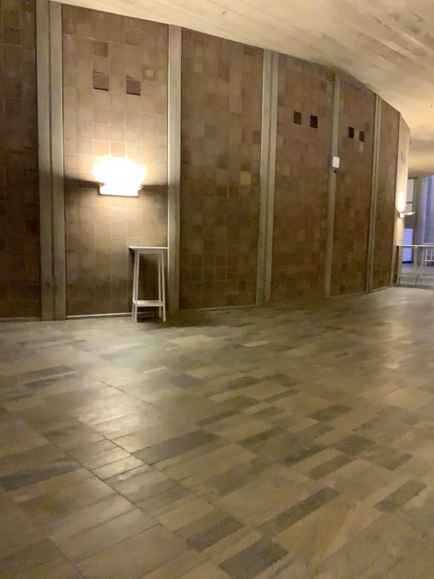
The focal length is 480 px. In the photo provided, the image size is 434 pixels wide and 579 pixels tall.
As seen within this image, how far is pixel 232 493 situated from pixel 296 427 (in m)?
1.04

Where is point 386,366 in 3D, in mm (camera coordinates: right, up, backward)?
(1763, -861, -4980)

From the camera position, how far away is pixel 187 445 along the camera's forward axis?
3.18 metres

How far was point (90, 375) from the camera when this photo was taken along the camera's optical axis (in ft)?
15.1

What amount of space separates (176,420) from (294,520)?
4.64ft

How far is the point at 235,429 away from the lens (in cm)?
345

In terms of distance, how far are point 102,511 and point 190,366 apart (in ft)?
8.50

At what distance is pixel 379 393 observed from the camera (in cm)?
422

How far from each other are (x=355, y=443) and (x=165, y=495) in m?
1.39

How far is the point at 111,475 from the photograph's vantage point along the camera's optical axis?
2.77 m

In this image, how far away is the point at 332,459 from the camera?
9.90ft

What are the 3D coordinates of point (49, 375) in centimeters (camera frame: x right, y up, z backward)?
(-158, -88, -458)

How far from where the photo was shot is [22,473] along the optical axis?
2.79 meters

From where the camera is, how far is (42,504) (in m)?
2.47

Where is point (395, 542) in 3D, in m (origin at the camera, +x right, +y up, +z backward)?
(0.82, -1.19, -2.21)

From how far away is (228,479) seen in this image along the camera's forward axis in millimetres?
2738
